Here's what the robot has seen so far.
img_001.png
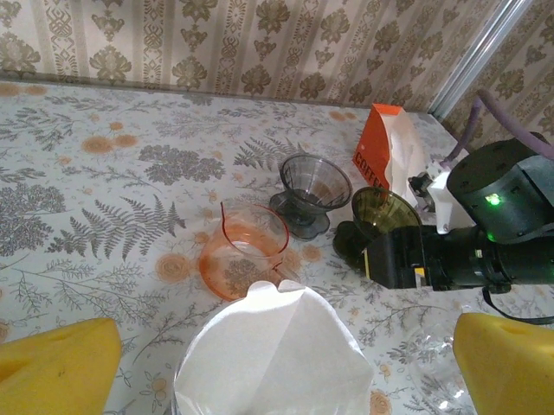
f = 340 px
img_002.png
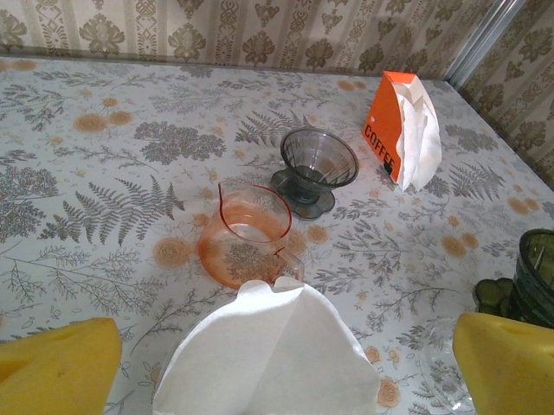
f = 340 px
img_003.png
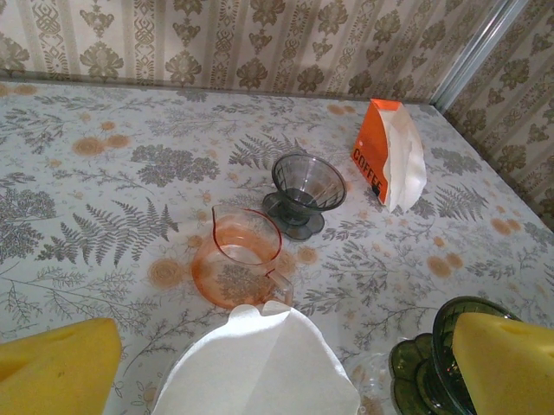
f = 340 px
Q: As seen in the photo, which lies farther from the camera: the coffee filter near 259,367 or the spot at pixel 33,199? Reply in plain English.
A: The spot at pixel 33,199 is further.
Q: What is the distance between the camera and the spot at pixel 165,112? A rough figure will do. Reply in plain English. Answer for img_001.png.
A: Approximately 60 cm.
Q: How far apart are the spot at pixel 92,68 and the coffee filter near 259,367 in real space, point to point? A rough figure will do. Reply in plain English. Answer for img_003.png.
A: Around 61 cm, point to point.
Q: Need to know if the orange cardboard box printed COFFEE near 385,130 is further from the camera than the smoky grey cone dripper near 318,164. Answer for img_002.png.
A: yes
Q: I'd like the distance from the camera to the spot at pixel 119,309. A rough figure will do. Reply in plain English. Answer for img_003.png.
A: Depth: 36 cm.
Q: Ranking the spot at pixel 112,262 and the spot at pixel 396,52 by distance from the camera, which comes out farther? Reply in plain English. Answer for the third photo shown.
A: The farther one is the spot at pixel 396,52.
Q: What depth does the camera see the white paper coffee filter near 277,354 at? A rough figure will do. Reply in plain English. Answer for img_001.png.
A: Looks like 22 cm.
